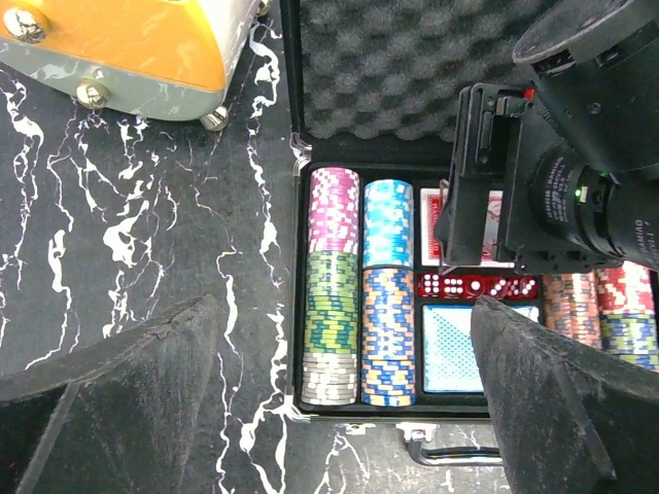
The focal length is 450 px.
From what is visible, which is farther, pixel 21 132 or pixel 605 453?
pixel 21 132

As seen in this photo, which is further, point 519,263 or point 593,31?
point 519,263

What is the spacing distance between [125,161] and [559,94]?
367mm

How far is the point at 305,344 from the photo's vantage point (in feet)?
1.072

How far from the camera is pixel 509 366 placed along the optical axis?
0.362 ft

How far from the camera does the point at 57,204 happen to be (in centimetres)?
39.2

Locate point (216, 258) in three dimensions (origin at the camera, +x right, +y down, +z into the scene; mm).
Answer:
(-94, 10, 380)

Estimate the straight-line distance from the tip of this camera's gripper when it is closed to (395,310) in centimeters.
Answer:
18.1

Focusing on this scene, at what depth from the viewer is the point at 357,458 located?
0.344m

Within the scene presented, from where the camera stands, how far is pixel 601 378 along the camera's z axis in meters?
0.075

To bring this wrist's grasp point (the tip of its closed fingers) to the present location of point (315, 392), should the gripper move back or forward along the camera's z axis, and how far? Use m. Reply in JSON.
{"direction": "forward", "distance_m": 0.163}

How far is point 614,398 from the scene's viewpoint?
6.7 cm

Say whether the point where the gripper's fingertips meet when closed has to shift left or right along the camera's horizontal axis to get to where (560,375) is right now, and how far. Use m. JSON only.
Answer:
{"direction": "right", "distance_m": 0.040}

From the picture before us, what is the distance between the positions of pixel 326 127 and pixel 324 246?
0.313 ft

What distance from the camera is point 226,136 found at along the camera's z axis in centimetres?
40.6

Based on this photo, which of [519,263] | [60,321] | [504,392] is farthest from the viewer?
[60,321]

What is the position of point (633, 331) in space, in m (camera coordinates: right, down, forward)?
(0.228, 0.064, 0.319)

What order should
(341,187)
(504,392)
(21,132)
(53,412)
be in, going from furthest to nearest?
(21,132)
(341,187)
(504,392)
(53,412)

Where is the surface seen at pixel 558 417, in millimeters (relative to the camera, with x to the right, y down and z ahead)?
(45, 33, 84)

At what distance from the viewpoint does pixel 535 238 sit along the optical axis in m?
0.232

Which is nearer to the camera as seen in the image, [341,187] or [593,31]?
[593,31]

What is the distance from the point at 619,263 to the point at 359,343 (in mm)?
180

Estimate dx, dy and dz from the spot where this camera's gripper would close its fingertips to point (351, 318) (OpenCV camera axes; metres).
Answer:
(0.012, 0.033, 0.177)

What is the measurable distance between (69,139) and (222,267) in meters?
0.183

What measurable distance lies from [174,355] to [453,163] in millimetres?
195

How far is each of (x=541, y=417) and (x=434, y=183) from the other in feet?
0.957

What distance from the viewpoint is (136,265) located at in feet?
1.245
